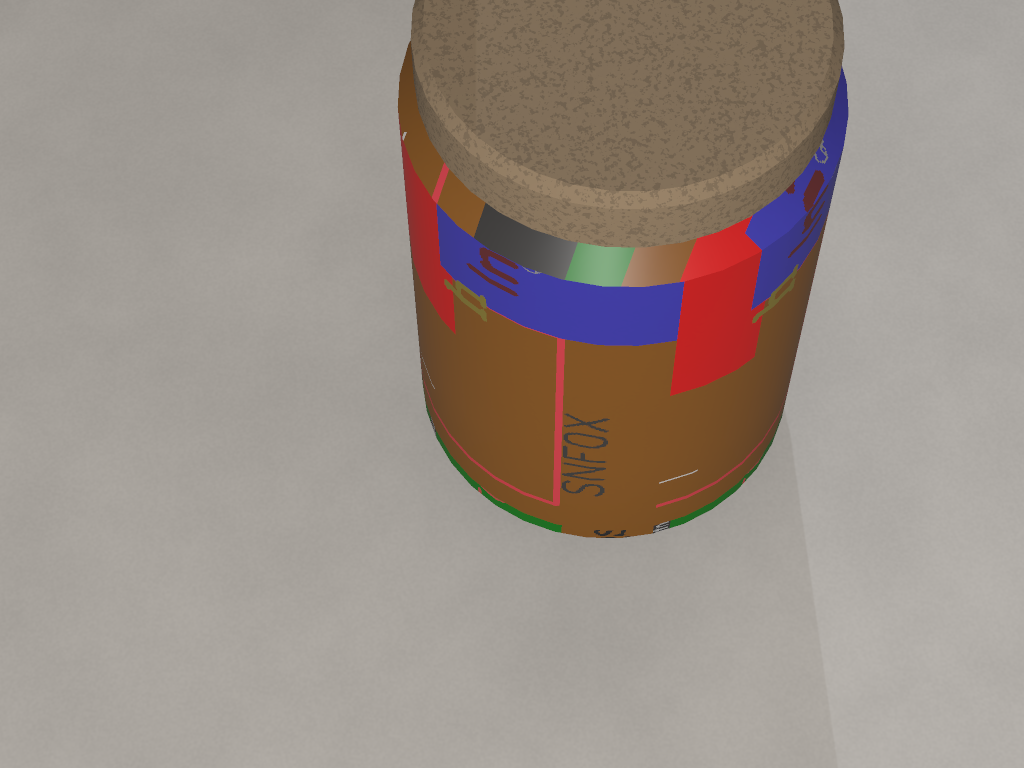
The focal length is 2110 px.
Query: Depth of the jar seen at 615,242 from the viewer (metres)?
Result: 0.334 meters or so.
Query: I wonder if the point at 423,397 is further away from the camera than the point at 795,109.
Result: yes
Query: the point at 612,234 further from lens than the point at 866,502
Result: no
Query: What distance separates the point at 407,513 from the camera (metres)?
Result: About 0.435 meters.
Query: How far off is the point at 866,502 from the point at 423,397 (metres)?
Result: The distance is about 0.095 meters.
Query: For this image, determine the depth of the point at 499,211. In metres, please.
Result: 0.338 meters or so.
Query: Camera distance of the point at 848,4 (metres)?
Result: The depth is 0.497 meters.
